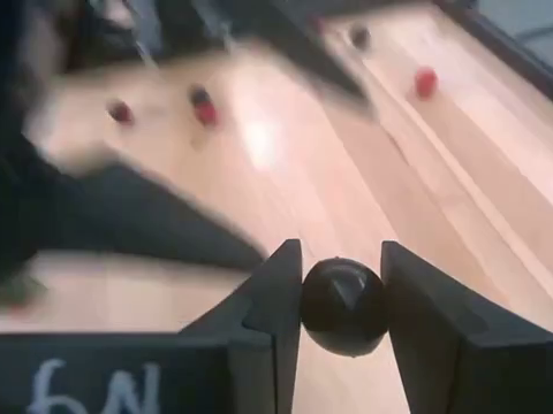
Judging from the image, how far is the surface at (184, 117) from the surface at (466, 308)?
~404 millimetres

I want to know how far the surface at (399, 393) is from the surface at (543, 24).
~2579 millimetres

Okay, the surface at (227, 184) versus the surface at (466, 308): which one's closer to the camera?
the surface at (466, 308)

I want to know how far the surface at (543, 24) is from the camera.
~2007 millimetres

